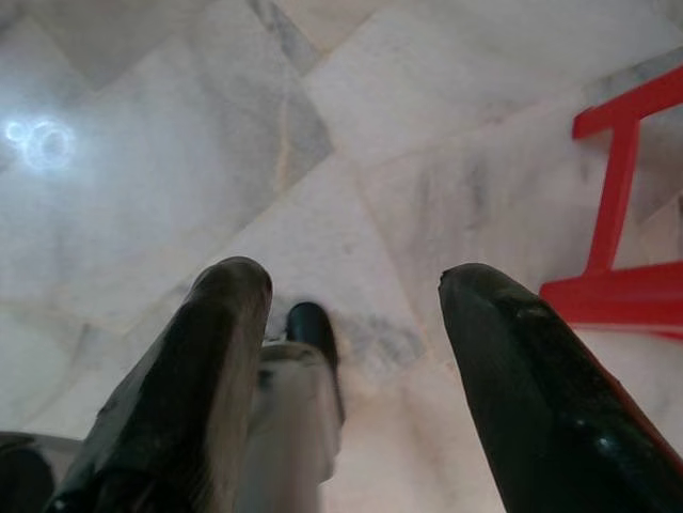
The photo places the spot at x=537, y=330 at a depth of 7 cm.
Measured in 3D, the distance from the red stool at pixel x=609, y=222 to the spot at x=657, y=105 is 15 cm.
Measured from the camera, the farther of the red stool at pixel x=609, y=222 and the spot at x=332, y=164 is the spot at x=332, y=164.
The photo places the spot at x=374, y=321 at a depth of 66 cm.
In this image, the depth of the spot at x=91, y=311 is roughly 67 cm.
